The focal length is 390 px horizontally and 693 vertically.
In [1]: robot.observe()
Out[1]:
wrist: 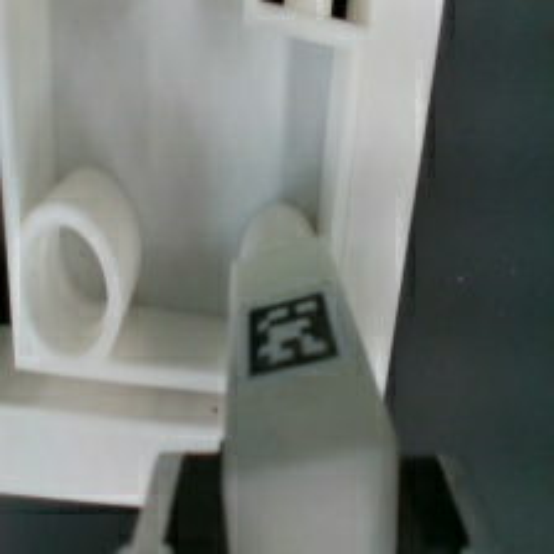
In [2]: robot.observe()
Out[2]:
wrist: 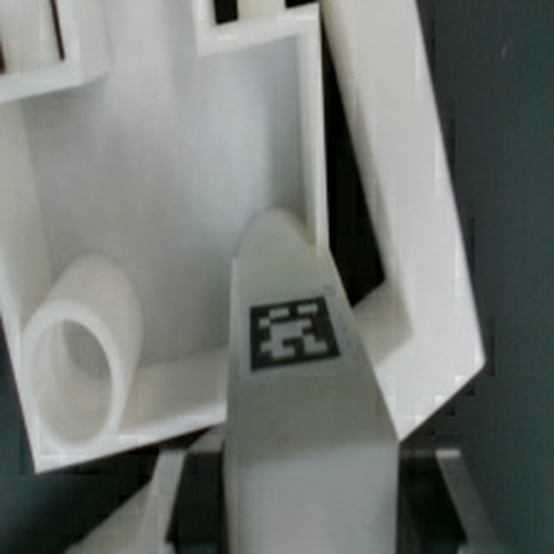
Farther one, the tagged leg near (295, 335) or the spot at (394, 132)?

the spot at (394, 132)

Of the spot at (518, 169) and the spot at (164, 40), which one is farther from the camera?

the spot at (518, 169)

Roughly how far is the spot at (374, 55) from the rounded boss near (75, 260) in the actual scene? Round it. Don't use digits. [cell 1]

eleven centimetres

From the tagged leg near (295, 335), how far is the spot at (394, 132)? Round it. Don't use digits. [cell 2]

six centimetres

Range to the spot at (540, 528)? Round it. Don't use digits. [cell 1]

twenty centimetres

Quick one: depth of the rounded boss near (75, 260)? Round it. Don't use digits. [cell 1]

fourteen centimetres

